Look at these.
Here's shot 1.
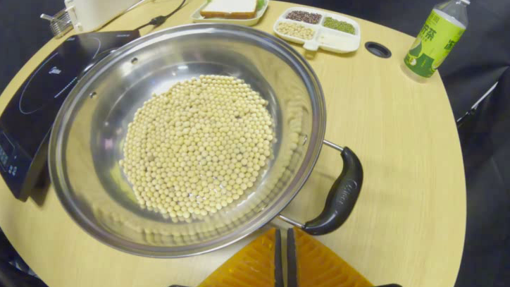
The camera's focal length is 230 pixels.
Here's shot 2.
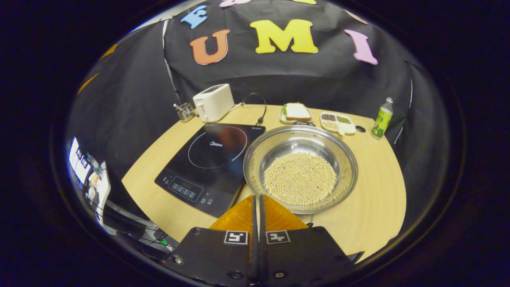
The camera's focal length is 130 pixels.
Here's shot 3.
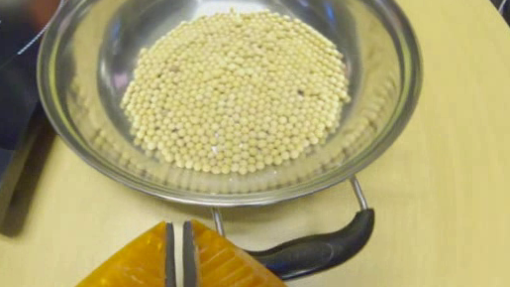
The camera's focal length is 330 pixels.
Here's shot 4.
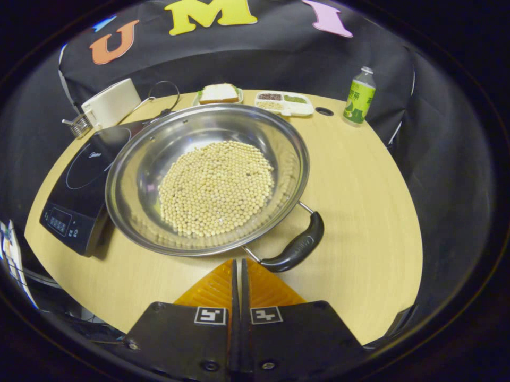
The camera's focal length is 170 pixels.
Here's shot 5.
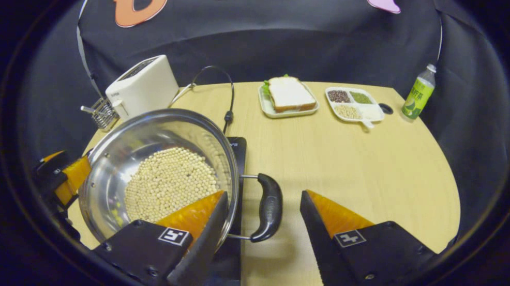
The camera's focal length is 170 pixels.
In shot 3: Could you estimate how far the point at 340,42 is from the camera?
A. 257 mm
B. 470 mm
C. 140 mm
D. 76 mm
A
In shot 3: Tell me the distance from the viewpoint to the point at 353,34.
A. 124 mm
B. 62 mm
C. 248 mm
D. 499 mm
C
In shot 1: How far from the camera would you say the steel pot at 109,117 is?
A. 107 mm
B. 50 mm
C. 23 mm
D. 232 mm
D
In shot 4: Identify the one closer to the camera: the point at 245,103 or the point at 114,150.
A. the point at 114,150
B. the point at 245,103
A
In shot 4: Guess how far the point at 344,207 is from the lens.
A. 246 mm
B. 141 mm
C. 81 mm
A
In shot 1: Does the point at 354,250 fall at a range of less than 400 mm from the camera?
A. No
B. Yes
B
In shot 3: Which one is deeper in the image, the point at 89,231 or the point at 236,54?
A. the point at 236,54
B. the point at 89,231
A
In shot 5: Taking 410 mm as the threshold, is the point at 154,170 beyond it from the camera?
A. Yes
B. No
B
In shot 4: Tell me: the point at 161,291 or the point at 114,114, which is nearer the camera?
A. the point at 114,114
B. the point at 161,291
B
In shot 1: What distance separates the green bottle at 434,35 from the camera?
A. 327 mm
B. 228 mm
B
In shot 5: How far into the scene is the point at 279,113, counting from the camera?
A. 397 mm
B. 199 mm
A
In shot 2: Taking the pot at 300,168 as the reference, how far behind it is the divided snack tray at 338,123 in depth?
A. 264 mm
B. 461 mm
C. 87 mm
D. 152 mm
D
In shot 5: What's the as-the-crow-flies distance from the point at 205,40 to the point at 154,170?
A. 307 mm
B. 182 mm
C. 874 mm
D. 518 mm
D
